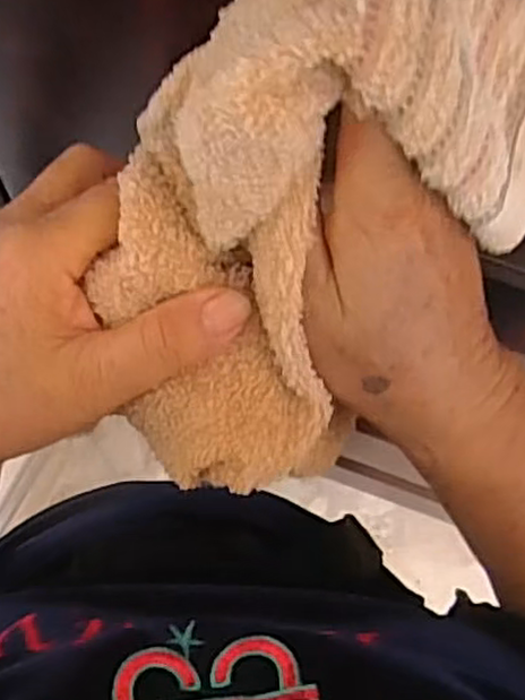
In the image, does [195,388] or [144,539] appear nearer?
[195,388]

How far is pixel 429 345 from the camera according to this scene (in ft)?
0.848

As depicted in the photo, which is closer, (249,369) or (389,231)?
(389,231)

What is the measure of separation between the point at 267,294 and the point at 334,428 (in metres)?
0.079

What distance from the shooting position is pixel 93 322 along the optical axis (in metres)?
0.270

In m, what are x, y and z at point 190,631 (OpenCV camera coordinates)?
(-0.021, 0.081, 0.221)

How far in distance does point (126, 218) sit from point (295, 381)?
3.05 inches

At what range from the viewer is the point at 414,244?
24.7 centimetres

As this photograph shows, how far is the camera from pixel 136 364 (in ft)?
0.843

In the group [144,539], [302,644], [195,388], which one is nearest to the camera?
[302,644]

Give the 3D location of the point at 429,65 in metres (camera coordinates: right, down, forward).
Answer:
(0.042, -0.071, 0.206)

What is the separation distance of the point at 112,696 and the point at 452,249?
0.552 ft

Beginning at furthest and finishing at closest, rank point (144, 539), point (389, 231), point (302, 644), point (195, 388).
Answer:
point (144, 539) → point (195, 388) → point (389, 231) → point (302, 644)

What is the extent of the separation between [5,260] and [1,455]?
67mm

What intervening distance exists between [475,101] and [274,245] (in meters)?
0.068

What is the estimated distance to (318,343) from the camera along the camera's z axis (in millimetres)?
261

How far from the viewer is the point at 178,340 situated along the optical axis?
255 mm

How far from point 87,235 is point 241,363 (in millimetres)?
67

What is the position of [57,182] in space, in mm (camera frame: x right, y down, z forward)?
(-75, -61, 288)

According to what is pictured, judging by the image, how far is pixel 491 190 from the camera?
0.240 metres

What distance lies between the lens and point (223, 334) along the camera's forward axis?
0.857 ft

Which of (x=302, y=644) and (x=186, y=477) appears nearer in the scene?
(x=302, y=644)

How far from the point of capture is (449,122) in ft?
0.711
